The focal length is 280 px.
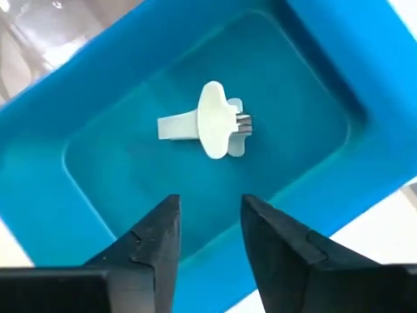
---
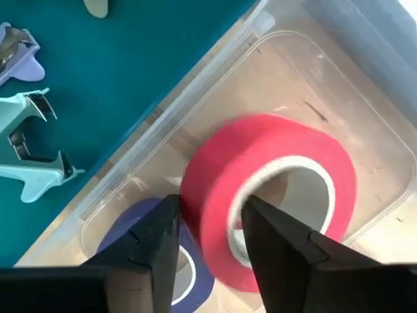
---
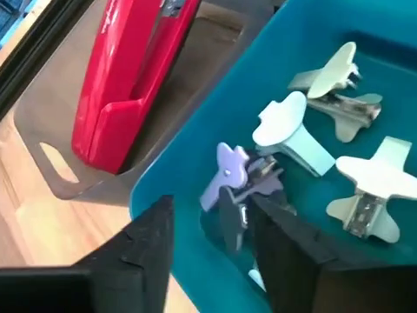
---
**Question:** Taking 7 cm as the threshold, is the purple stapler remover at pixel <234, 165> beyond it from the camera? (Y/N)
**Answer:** Y.

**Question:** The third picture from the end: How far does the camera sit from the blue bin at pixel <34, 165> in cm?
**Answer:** 14.8

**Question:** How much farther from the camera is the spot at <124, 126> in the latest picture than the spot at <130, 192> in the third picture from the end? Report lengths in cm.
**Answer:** 4.5

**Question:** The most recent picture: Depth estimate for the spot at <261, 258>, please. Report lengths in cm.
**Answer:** 9.0

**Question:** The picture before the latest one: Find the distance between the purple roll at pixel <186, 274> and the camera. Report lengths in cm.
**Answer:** 14.2

